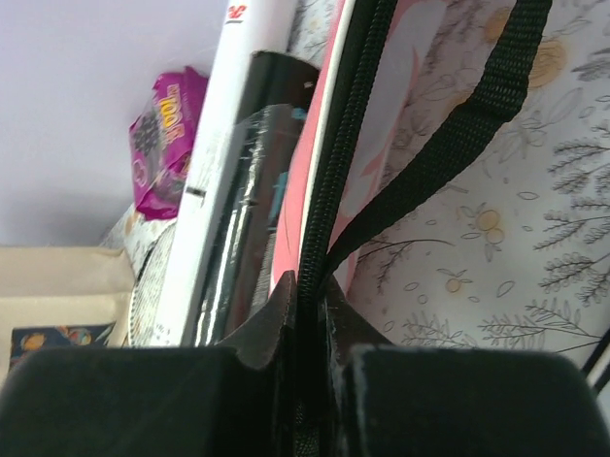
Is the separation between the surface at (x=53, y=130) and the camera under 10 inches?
no
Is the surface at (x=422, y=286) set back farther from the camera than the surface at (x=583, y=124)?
yes
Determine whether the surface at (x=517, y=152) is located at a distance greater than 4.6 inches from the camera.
yes
